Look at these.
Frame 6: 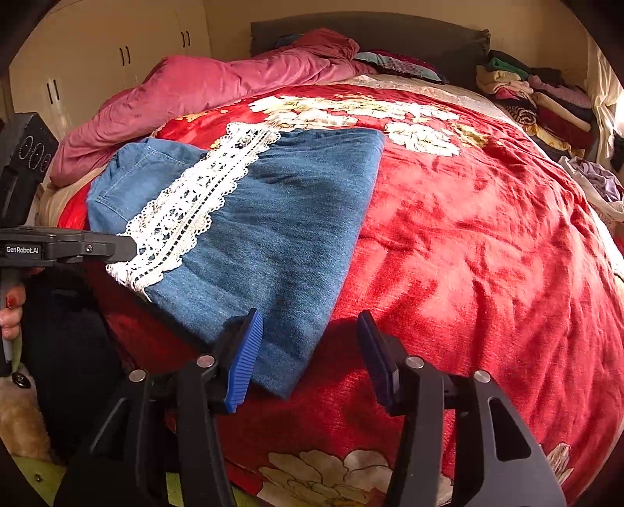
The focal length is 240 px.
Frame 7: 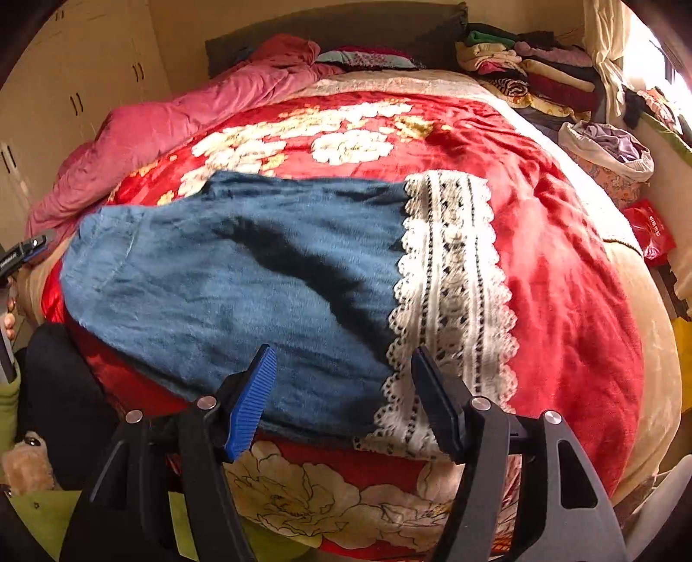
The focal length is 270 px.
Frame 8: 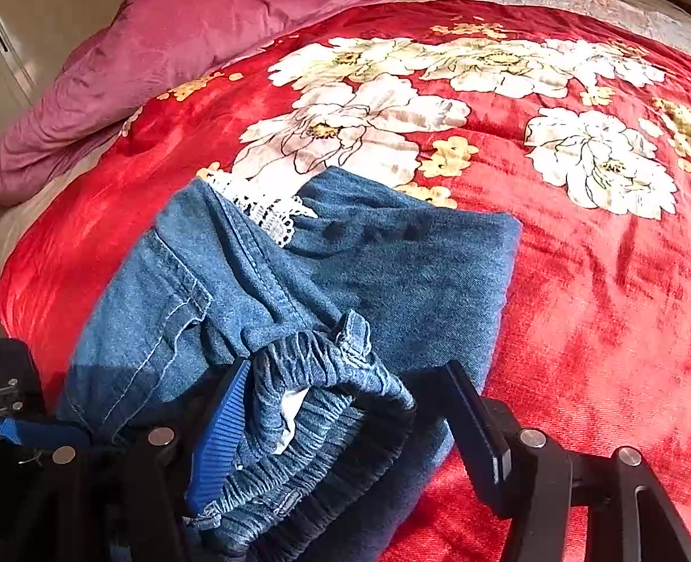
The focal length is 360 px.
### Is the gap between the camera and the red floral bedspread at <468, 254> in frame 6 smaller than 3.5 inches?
no

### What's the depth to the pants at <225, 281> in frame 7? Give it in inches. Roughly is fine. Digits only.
7

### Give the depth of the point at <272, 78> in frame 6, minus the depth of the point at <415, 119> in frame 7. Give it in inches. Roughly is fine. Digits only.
10

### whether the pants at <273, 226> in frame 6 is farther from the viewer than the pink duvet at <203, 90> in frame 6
no

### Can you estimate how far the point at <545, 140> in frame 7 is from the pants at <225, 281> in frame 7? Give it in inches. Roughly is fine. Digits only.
25

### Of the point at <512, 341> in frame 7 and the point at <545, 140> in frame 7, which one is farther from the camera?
point at <545, 140> in frame 7

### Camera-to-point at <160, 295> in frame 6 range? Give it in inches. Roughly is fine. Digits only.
5

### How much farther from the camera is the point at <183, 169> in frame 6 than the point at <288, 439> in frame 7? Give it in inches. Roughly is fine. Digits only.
4

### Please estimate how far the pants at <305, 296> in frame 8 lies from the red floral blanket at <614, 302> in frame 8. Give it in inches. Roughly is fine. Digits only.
5

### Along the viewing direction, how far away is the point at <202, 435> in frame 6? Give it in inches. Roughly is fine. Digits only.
2

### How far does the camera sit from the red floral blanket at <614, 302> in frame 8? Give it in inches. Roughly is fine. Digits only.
5

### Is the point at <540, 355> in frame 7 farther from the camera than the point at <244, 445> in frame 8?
yes

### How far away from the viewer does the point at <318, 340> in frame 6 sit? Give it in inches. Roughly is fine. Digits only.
4

